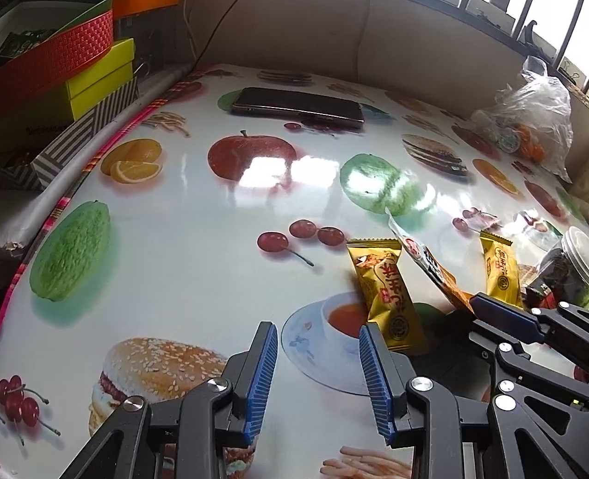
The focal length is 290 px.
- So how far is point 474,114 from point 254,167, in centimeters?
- roughly 42.9 centimeters
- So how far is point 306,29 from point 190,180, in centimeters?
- roughly 40.3 centimeters
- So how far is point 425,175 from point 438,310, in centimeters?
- roughly 16.6 centimeters
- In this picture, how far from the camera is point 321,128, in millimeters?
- roughly 310 millimeters
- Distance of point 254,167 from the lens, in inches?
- roughly 9.6 inches
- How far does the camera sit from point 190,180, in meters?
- roughly 0.223 meters
